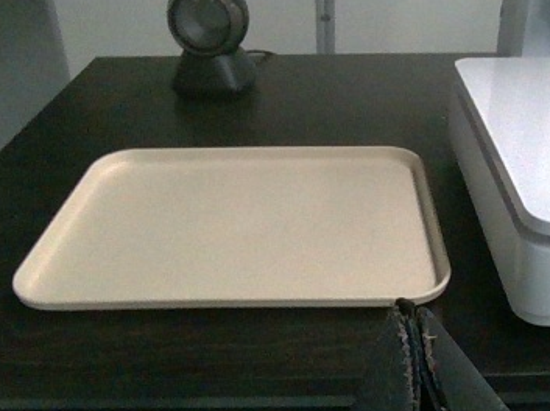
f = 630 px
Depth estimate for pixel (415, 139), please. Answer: 24.4 inches
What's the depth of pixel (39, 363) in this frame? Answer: 15.8 inches
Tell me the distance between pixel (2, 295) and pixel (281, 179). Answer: 9.4 inches
